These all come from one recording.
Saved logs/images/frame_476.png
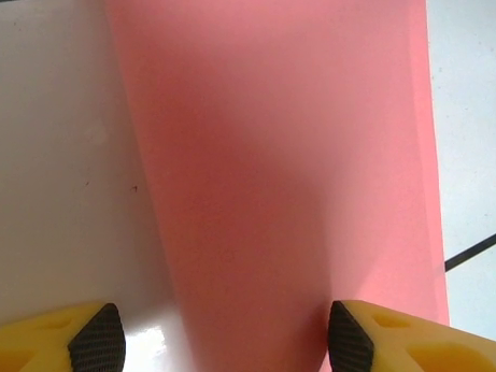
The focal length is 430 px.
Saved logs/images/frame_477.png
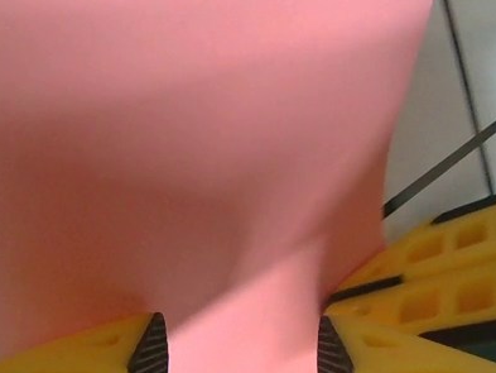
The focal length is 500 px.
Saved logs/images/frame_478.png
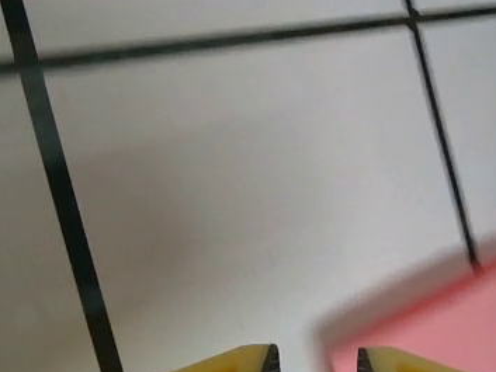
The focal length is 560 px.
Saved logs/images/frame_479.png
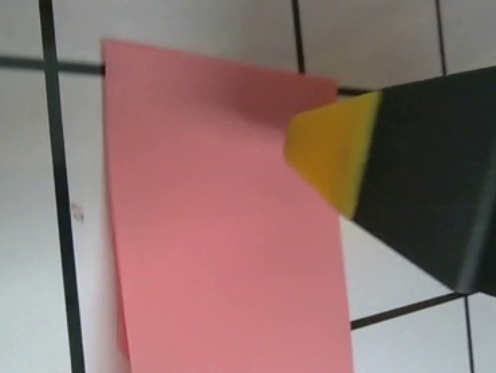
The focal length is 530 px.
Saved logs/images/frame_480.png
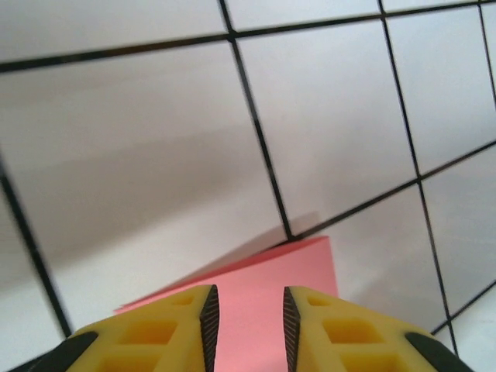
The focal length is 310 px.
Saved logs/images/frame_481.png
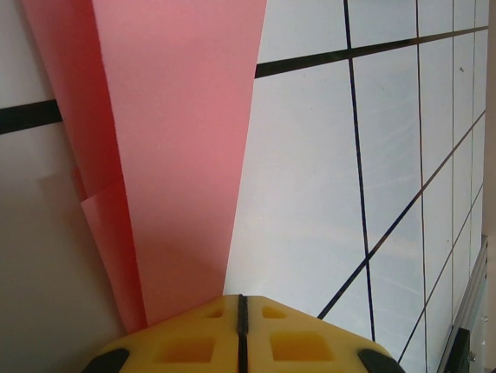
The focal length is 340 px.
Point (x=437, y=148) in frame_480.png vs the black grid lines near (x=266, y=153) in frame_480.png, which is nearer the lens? black grid lines near (x=266, y=153) in frame_480.png
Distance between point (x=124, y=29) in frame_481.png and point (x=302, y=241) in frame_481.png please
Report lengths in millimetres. 92
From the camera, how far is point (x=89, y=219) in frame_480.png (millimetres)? 114
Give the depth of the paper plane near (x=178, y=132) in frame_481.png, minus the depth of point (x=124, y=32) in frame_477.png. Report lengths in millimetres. -22
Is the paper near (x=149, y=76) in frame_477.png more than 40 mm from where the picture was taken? yes
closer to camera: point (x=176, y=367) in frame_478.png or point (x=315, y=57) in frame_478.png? point (x=176, y=367) in frame_478.png
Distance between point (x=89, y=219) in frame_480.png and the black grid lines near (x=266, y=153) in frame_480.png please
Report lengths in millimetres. 80
